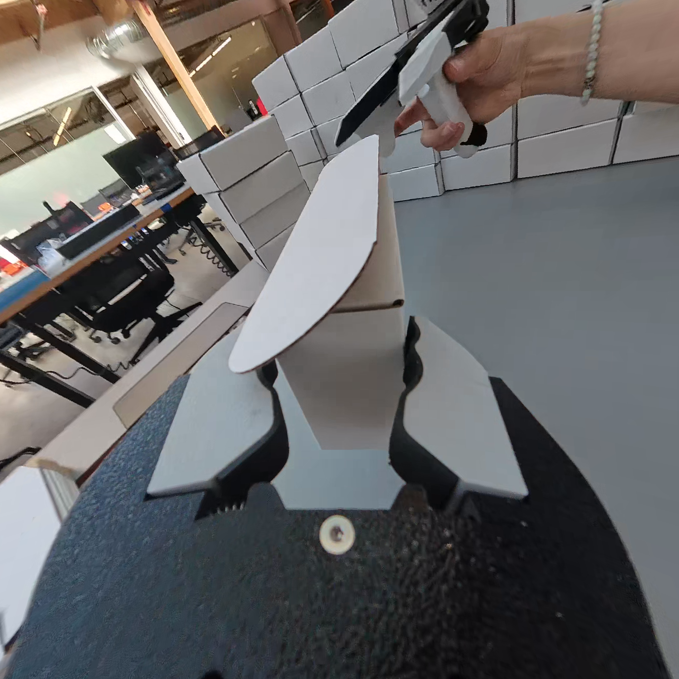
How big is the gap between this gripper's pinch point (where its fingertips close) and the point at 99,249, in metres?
1.616

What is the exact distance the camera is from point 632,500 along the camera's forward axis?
16.3 cm

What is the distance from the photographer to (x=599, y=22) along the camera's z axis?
236mm

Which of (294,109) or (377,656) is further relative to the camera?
(294,109)

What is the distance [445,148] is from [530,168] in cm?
20.8

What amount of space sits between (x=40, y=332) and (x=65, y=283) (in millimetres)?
354

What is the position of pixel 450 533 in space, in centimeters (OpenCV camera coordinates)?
(1.9, 3.3, 4.9)

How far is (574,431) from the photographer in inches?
7.72

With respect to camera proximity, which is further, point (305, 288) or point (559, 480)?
point (305, 288)

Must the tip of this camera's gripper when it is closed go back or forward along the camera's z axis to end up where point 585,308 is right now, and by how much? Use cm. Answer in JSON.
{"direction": "forward", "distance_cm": 11.1}

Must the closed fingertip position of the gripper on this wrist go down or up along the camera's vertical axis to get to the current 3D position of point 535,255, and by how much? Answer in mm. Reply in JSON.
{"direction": "up", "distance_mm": 84}

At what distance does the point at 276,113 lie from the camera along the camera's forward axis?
0.569 meters

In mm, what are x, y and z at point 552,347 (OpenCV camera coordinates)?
(181, 6, 242)

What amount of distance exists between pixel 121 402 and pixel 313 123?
23.63 inches

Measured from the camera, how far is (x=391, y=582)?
1.71 inches

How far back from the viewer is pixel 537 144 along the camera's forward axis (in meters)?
0.393

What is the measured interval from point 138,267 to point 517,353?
2432mm

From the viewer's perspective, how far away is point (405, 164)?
497mm

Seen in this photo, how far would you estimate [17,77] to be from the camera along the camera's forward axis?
464.5cm

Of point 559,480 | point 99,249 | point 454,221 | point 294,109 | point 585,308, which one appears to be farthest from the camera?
point 99,249

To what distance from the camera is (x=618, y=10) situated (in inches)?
9.17

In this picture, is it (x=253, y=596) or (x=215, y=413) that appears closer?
(x=253, y=596)

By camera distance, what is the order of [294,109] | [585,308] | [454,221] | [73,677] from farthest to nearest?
[294,109] → [454,221] → [585,308] → [73,677]

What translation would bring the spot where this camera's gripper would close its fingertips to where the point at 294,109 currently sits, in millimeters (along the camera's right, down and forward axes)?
(-84, -424, 394)

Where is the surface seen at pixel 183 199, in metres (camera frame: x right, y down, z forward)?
(-0.812, -0.728, 1.482)

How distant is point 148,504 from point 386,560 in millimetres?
47

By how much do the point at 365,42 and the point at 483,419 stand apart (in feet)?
1.775
